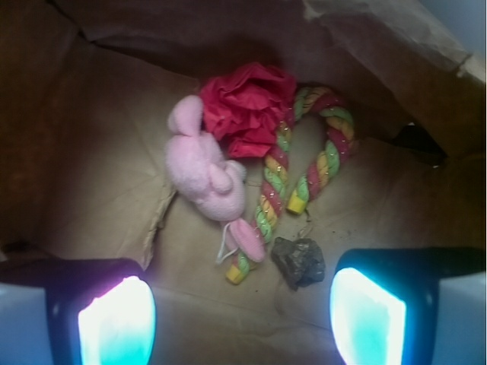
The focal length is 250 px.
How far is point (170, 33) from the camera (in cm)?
15.5
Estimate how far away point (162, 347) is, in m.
0.181
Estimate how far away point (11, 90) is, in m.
0.134
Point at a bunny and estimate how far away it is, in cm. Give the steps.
Position in the image: (210, 180)
Edge pixels: (172, 110), (257, 261)
Size in the image = sqrt((257 - 172)^2 + (261 - 110)^2) = 173 px
Actual size ≈ 10.5 cm
Distance from the camera = focal length * actual size / size in the image = 250 * 10.5 / 173 = 15.2 cm
